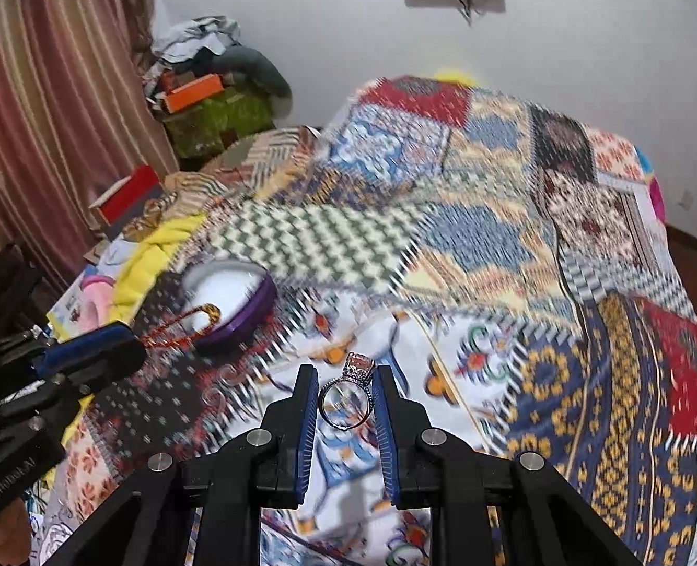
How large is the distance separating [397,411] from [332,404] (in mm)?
157

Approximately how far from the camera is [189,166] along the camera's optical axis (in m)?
1.629

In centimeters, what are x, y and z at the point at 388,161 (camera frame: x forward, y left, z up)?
(56.2, -7.4, 22.3)

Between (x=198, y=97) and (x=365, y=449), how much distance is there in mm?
1582

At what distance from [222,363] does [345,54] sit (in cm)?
152.9

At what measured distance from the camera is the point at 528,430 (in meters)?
0.189

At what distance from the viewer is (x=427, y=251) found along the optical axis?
1.009ft

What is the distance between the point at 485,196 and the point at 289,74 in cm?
151.5

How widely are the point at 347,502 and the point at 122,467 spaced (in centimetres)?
19.8

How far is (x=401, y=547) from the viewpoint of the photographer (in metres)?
0.153

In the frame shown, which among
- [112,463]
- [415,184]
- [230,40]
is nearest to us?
[112,463]

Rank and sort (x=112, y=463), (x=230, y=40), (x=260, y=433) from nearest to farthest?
(x=260, y=433), (x=112, y=463), (x=230, y=40)

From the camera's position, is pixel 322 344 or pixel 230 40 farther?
pixel 230 40

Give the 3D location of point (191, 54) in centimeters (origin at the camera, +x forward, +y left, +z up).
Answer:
(112.4, 73.9, 111.4)

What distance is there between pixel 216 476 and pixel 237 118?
5.600 ft

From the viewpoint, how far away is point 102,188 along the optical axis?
131.5 centimetres

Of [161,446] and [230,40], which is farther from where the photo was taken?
[230,40]

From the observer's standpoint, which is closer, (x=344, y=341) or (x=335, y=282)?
(x=344, y=341)

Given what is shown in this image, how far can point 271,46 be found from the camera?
1.322 meters

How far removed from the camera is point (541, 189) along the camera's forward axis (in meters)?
0.479

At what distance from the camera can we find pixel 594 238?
39.2 cm

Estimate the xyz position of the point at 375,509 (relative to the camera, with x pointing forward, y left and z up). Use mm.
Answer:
(174, -19, -148)

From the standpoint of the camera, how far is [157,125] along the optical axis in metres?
1.406
